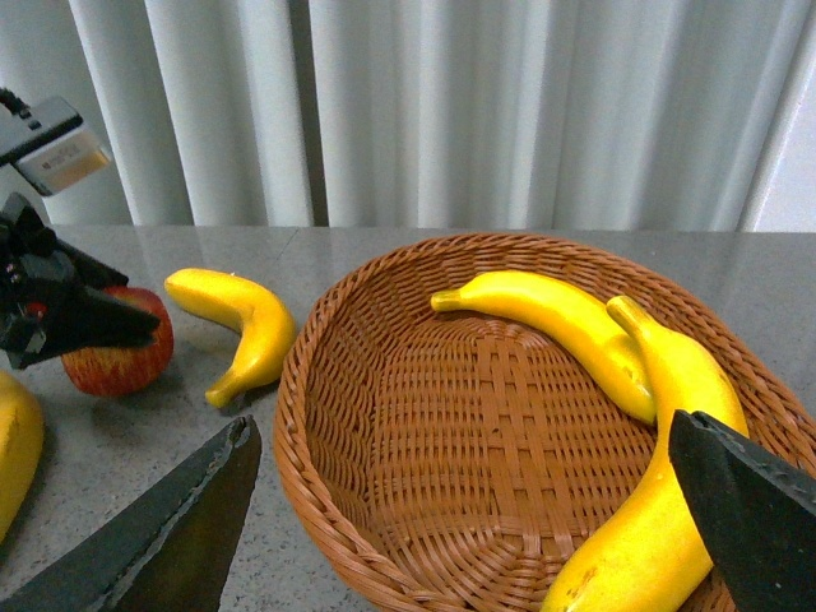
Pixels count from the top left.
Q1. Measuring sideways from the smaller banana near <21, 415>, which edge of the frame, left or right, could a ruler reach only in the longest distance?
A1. Right.

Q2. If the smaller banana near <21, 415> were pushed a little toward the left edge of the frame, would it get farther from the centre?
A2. Yes.

